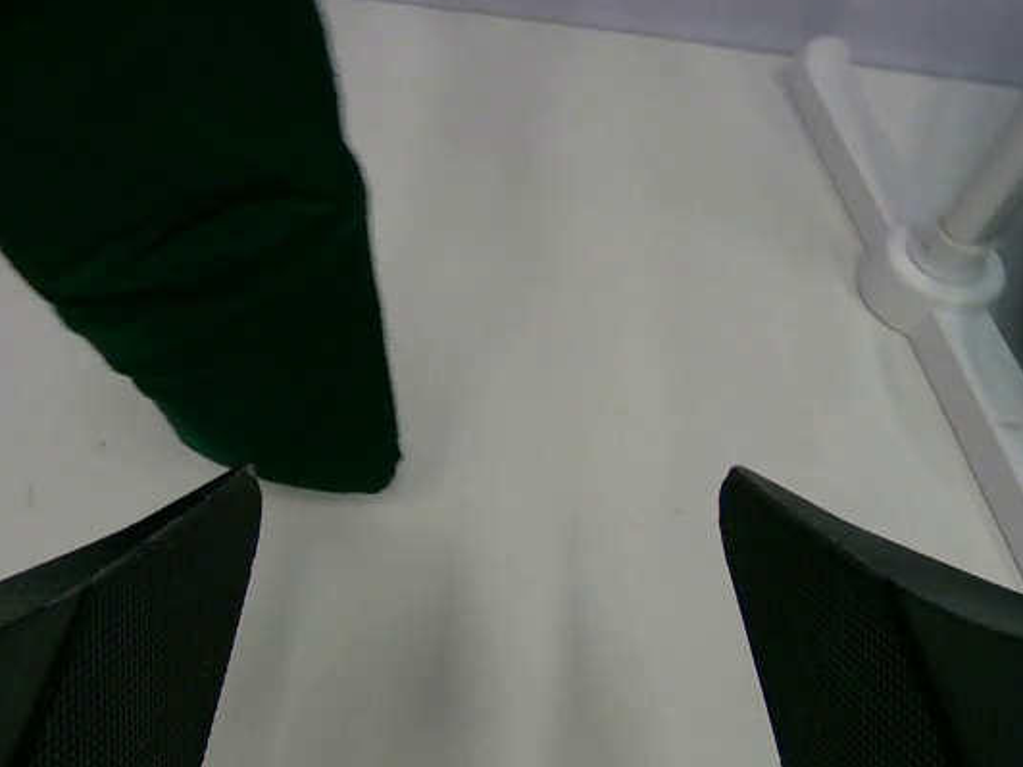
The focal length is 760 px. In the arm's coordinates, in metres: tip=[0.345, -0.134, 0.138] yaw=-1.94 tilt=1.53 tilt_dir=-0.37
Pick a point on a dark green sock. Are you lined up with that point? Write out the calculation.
Dark green sock: at (124, 100)
Going straight down, the gripper lands at: (455, 686)
Offset right in the picture ≈ -0.068 m
Offset up in the picture ≈ 0.041 m
Picture right, in the arm's axes = (cos(yaw), sin(yaw)) = (cos(-1.94), sin(-1.94)) = (-0.361, -0.933)
Picture up, in the arm's axes = (-sin(yaw), cos(yaw)) = (0.933, -0.361)
Move = offset right × picture right + offset up × picture up = -0.068 × (-0.361, -0.933) + 0.041 × (0.933, -0.361) = (0.063, 0.049) m
Target = tip + move = (0.345, -0.134) + (0.063, 0.049) = (0.408, -0.085) m
Length of the move = √(0.063² + 0.049²) = 0.080 m
Lined up (within 0.02 m)? 0.080 ≥ 0.02, so no
